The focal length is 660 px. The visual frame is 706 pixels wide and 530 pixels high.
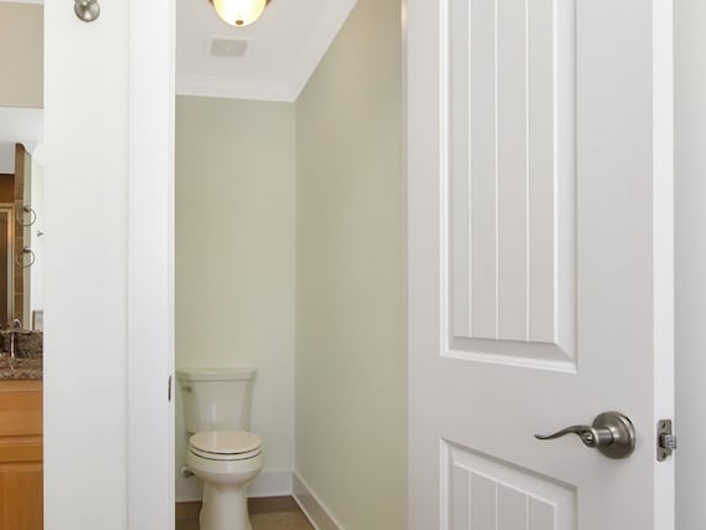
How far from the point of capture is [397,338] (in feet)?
7.55

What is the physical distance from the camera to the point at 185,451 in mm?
3774

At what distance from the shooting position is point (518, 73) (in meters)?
1.15

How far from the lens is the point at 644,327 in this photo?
3.05 ft

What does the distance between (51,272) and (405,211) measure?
2.61ft

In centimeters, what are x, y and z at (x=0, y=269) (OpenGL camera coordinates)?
(-138, -2, -257)

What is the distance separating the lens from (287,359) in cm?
398

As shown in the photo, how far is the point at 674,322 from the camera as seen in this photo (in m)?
0.98

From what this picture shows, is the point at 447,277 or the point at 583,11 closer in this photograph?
the point at 583,11

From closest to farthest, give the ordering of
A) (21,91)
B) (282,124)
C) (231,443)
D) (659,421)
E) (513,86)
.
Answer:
(659,421), (513,86), (21,91), (231,443), (282,124)

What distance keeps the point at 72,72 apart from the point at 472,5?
0.86m

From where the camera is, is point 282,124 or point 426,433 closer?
point 426,433

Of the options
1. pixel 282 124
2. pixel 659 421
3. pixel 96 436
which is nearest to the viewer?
pixel 659 421

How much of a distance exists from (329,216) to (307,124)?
0.74 meters

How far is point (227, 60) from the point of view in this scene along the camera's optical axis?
11.9 feet

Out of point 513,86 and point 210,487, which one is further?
point 210,487

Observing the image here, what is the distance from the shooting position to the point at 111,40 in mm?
1461

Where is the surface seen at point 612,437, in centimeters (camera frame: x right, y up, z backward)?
(37, -25, -96)

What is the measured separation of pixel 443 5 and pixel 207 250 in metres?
2.73

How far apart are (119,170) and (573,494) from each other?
1.11m

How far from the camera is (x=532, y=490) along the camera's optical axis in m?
1.15

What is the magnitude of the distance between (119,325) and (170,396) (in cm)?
20

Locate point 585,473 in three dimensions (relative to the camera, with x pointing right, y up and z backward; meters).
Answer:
(0.35, -0.32, -1.03)
